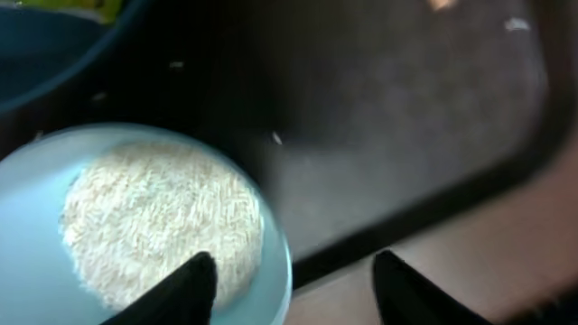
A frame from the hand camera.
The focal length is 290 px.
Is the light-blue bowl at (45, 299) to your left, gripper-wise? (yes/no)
yes

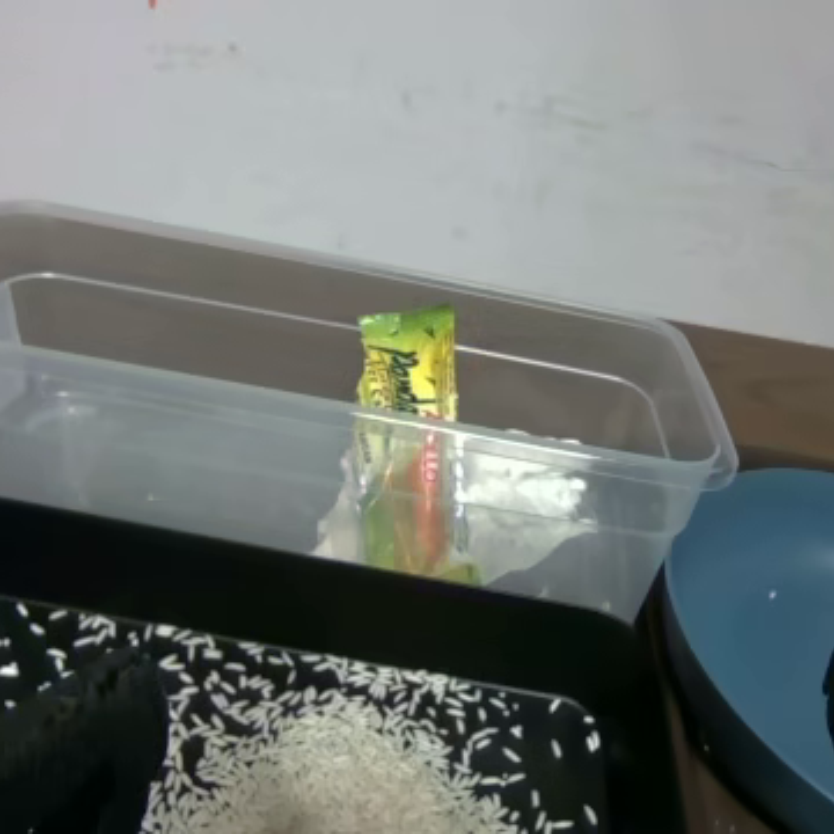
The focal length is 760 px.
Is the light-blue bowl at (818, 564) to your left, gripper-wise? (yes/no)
no

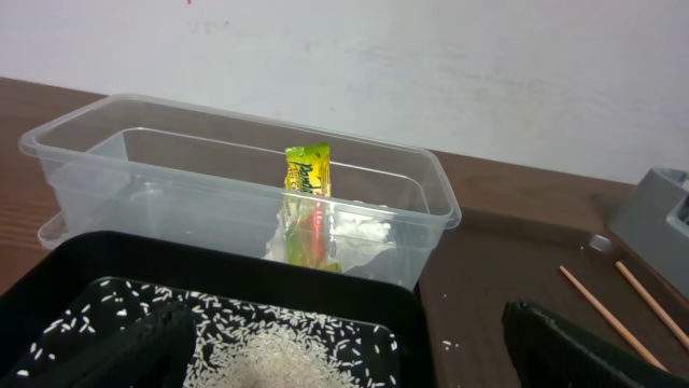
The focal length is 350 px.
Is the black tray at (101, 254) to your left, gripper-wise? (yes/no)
yes

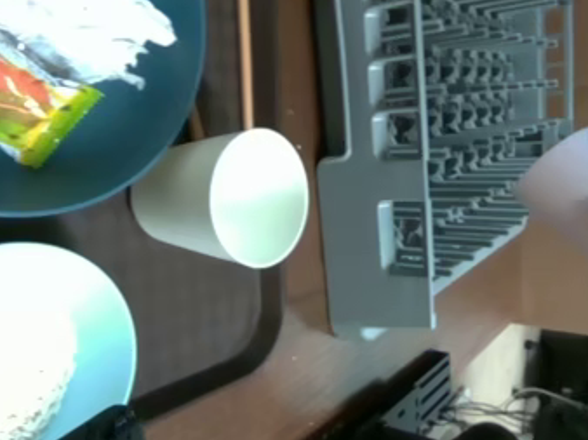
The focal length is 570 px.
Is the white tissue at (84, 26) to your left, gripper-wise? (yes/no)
yes

